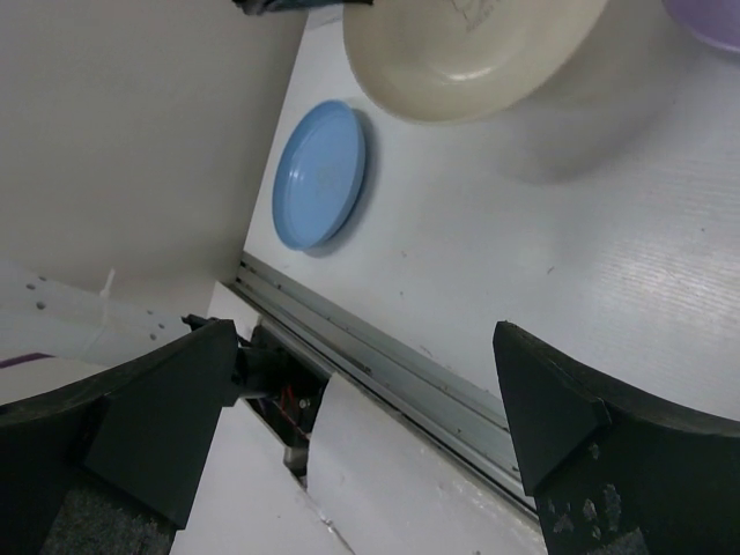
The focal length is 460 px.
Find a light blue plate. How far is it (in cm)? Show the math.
Location: (322, 162)
Endpoints: (295, 248), (343, 103)
Size in the image = sqrt((343 - 295)^2 + (248 - 103)^2) = 153 px
Real size: about 19.5 cm
Depth = focal length * real size / size in the image = 460 * 19.5 / 153 = 58.6 cm
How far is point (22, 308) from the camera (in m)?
0.365
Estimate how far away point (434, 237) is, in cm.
43.6
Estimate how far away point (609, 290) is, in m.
0.304
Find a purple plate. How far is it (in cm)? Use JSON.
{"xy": [712, 20], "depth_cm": 27.8}
